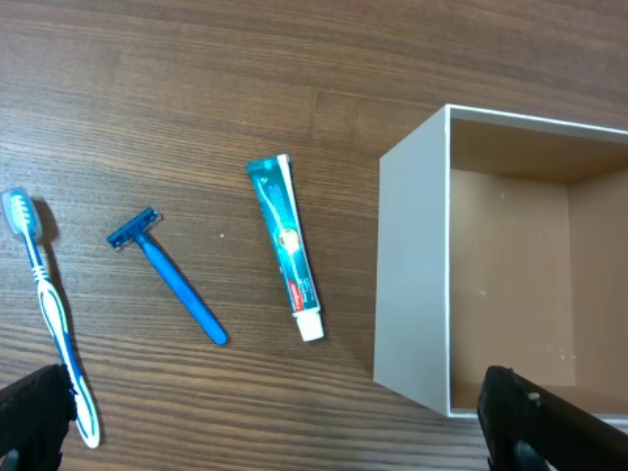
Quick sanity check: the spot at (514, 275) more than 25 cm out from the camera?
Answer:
Yep.
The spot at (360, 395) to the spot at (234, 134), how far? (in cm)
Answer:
Roughly 22.9 cm.
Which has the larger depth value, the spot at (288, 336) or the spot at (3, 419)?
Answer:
The spot at (288, 336), I'd say.
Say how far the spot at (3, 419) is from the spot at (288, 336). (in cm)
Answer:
Approximately 26.3 cm.
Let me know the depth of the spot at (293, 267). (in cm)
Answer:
It's about 31.4 cm away.
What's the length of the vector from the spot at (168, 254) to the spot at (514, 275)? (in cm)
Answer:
Roughly 29.1 cm.
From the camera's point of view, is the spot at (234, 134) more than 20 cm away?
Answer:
Yep.
